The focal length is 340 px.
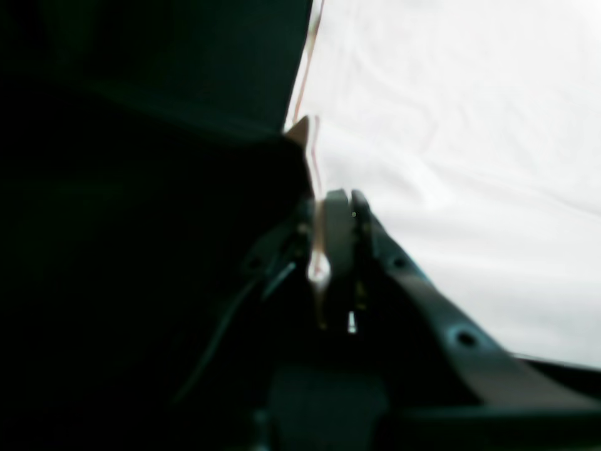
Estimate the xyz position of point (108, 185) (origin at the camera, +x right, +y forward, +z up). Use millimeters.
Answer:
(-96, 180, 20)

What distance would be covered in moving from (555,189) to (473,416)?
0.790 ft

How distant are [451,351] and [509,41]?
1.070 ft

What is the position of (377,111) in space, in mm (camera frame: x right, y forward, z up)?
(51, 222, 75)

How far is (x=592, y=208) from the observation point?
0.217 m

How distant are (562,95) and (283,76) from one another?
0.232 meters

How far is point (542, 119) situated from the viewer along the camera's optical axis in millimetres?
248

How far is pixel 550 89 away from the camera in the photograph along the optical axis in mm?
265

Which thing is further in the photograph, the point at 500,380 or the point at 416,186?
the point at 416,186

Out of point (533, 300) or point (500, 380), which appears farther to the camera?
point (533, 300)

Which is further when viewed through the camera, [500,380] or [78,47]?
[78,47]

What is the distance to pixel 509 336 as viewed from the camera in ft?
0.570

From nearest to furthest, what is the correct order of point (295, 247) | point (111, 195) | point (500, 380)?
point (500, 380)
point (295, 247)
point (111, 195)

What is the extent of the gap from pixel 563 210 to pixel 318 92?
0.595 feet

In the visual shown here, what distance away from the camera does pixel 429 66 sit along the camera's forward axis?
251mm

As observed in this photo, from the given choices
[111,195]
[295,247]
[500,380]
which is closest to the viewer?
[500,380]

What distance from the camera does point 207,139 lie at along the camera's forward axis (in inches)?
7.75

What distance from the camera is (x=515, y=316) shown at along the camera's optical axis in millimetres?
179

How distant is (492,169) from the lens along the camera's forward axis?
21.7 cm

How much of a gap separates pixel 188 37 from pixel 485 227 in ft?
0.731

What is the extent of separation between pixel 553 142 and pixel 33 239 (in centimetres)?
32.7

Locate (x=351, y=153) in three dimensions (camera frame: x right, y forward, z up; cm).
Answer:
(3.1, 20.5, 4.3)

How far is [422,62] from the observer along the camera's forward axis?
0.252 metres
